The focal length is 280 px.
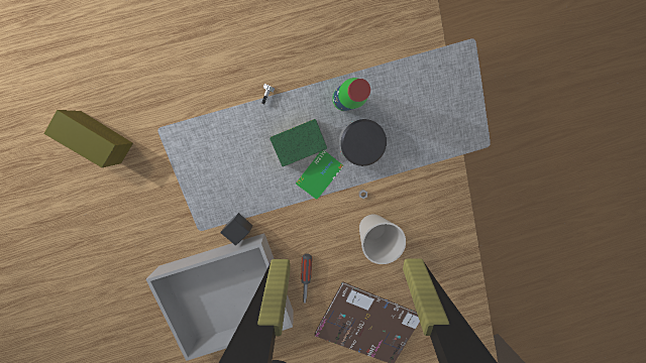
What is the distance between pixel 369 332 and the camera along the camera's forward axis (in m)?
0.613

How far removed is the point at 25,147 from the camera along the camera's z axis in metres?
0.490

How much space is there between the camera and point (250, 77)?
0.496 metres

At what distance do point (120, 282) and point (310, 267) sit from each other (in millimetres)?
379

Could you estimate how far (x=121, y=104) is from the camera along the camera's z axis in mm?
488

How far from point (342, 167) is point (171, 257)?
0.384 meters

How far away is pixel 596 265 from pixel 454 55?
162.9 centimetres

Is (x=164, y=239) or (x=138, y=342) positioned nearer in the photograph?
(x=164, y=239)

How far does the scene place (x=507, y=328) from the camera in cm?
147.3

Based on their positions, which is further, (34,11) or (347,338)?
(347,338)

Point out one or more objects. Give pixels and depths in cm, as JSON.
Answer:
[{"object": "bolt", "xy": [266, 92], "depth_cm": 49.0}, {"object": "card", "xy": [319, 174], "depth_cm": 54.1}, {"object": "can", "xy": [362, 142], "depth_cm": 50.1}, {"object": "bottle", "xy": [351, 94], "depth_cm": 38.2}, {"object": "cube", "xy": [236, 229], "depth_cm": 51.2}, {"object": "screwdriver", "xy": [306, 273], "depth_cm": 56.2}]

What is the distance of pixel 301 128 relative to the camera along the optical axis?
49.5cm

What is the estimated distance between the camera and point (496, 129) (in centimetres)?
124.5

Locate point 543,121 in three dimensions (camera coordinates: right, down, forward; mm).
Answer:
(995, -271, 1255)

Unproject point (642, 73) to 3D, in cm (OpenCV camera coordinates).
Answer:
(143.1, -48.6, 124.5)

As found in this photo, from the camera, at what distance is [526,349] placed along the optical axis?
4.962ft

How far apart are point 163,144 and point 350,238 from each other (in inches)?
15.79

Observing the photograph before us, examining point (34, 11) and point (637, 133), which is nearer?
point (34, 11)
